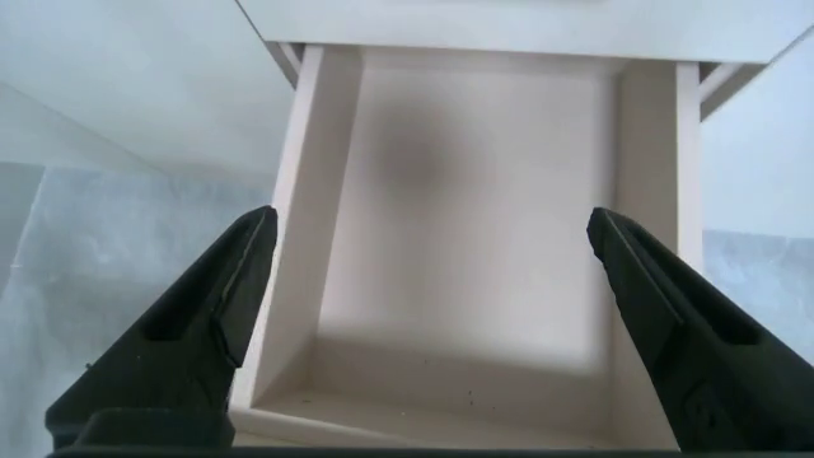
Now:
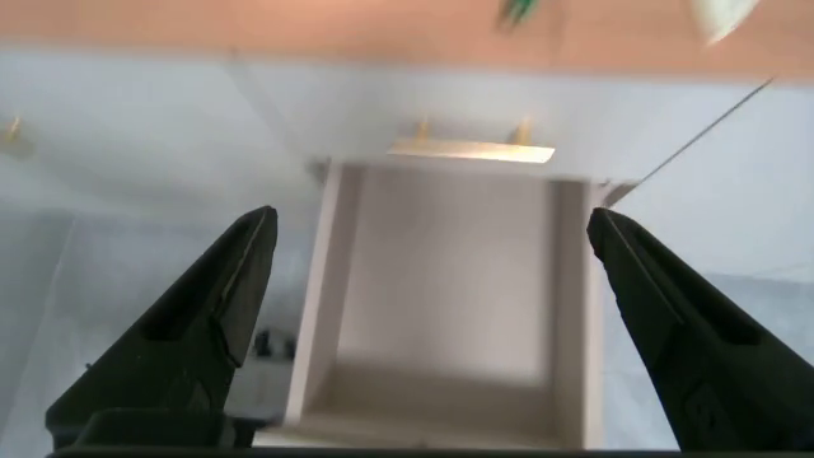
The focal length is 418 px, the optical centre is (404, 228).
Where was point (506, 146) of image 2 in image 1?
out of view
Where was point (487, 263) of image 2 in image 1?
[521, 206]
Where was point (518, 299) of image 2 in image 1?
[563, 254]
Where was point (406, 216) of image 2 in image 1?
[412, 145]
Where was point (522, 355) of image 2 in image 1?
[569, 331]
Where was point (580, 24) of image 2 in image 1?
out of view
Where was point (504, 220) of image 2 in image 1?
[544, 148]
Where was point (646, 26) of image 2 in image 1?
out of view
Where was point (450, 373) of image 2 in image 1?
[469, 352]
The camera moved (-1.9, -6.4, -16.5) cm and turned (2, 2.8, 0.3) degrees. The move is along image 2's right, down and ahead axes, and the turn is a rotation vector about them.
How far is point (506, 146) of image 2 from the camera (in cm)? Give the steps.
Same point in image 1: out of view, so can't triangulate
Depth by eye ≈ 37.3 cm
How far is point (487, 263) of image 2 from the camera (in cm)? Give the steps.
Same point in image 1: (521, 206)
Lens distortion: small
Corrected for the turn = (521, 206) rotated by (-2, -2.8, -0.3) degrees = (499, 220)
Disparity in y = 220 - 263 = -43 px
Pixels from centre = 220 - 228 = -8 px
Depth = (focal length · move down - pixels from centre · move ahead) / disparity = (418 · (-6.4) - (-8) · (-16.5)) / (-43) = (-2675.2 - 132) / (-43) = -2807.2 / (-43) = 65.3 cm
